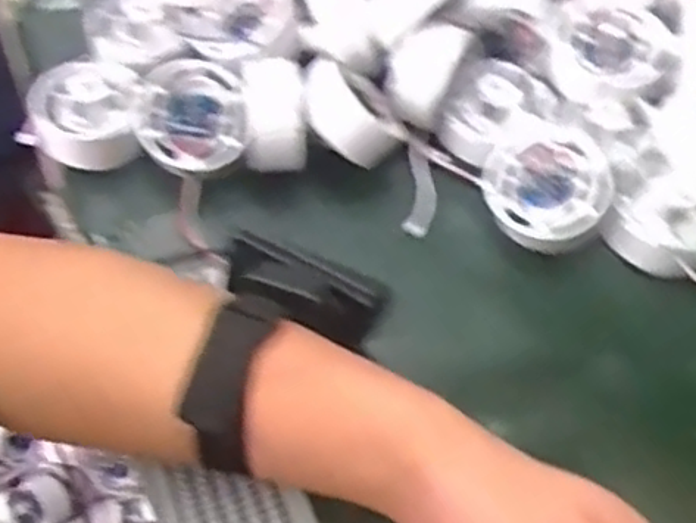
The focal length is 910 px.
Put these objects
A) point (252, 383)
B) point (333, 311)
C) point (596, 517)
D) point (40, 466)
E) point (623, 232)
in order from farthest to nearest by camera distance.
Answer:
point (40, 466) → point (623, 232) → point (333, 311) → point (252, 383) → point (596, 517)

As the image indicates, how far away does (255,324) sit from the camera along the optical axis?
0.344 metres

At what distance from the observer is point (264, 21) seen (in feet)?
1.579

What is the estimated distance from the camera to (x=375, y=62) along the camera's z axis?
1.581ft

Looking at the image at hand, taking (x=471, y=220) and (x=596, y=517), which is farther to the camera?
(x=471, y=220)

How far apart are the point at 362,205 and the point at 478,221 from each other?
0.060m

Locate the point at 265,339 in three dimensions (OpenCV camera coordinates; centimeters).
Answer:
(-3.1, 2.9, 34.2)

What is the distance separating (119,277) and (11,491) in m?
0.663

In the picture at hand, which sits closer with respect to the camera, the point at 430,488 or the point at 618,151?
the point at 430,488

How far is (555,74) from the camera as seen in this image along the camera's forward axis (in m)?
0.493

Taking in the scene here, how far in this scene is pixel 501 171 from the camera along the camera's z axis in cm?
46.1

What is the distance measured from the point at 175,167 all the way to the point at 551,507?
26.0cm

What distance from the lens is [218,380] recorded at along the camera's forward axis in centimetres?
32.9

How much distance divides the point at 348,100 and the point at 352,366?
169 mm

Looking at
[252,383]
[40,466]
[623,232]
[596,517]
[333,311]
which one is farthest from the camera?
[40,466]

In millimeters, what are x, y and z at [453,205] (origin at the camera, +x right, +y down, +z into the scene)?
(54, -28, 468)

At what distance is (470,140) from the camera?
1.557ft

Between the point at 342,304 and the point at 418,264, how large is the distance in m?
0.092

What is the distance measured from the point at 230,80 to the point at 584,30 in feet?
0.615

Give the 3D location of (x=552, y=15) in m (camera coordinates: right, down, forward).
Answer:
(0.110, -0.133, 0.501)

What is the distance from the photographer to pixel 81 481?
3.128 feet

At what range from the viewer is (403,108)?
0.474m

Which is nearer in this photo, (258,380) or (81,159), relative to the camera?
(258,380)
